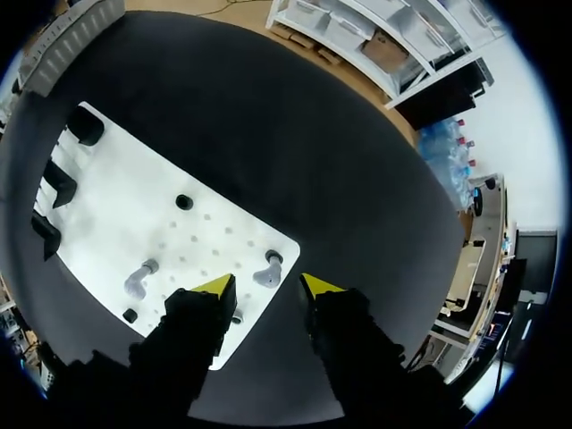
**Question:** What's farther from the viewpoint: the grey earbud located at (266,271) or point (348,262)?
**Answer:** point (348,262)

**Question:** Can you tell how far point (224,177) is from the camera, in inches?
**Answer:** 5.7 in

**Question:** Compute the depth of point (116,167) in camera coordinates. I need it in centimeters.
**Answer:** 11.8 cm

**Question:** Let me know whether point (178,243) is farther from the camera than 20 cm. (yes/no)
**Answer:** no

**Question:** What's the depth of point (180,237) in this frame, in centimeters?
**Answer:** 13.1 cm

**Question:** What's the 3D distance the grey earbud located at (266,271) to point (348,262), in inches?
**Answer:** 3.6 in

